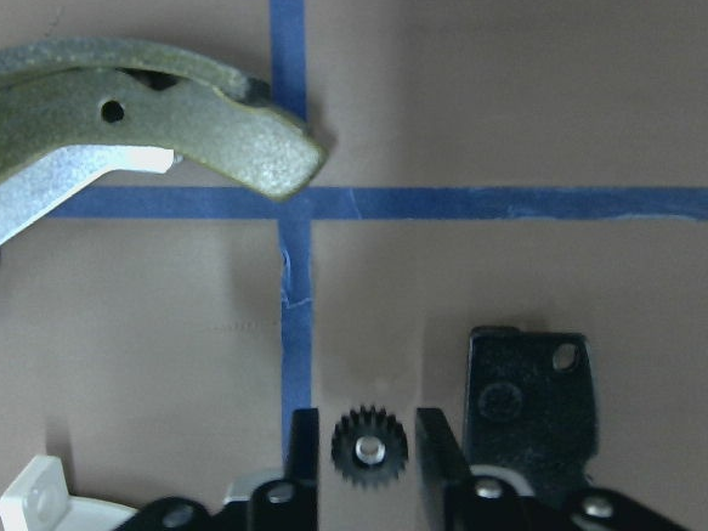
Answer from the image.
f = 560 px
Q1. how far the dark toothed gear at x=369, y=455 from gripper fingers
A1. 0.3 centimeters

